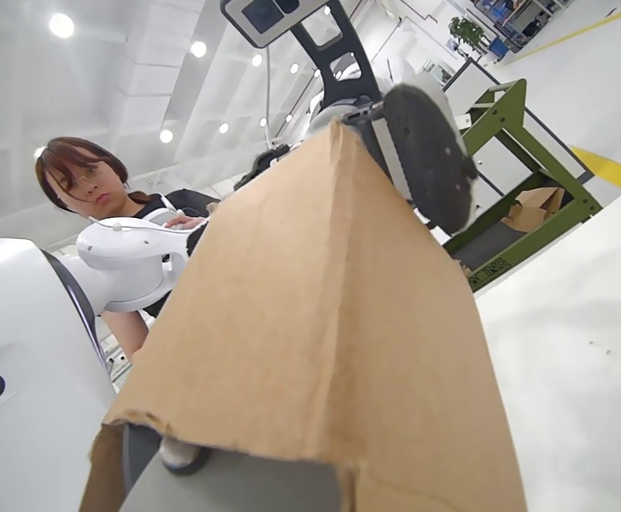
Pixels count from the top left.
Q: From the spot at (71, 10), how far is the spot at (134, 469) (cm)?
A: They're about 436.7cm apart.
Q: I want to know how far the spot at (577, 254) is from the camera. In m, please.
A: 0.388m.
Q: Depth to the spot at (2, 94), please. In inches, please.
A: Depth: 104.1in.
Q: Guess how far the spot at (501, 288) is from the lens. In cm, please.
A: Close to 48.7cm.
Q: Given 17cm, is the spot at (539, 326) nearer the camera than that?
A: no
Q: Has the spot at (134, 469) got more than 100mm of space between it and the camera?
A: no
